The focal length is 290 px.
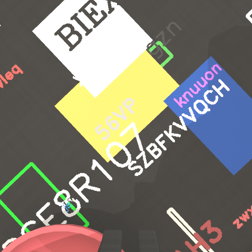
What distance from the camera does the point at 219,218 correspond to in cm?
16.4

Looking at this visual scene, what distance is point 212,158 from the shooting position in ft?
0.537

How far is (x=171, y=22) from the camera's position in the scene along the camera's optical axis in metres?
0.165

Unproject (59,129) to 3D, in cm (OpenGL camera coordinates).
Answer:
(-3.8, -0.2, -16.8)

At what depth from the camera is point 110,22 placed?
167 millimetres

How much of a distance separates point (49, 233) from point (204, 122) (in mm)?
102

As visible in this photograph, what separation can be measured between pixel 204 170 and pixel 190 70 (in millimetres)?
57

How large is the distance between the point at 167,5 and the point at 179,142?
0.077 meters

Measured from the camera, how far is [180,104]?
0.540 ft

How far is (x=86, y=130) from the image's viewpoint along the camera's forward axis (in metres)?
0.168

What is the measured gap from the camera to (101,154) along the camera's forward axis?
0.167m

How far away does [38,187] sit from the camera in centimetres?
16.9

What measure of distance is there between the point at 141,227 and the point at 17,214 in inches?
2.80

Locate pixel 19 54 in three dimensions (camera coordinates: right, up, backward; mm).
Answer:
(-60, 40, -169)

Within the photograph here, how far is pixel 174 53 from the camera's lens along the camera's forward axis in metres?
0.165

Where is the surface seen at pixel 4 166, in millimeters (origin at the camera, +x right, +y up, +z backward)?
(-69, -23, -170)

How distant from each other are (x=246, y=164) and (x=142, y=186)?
0.197 feet
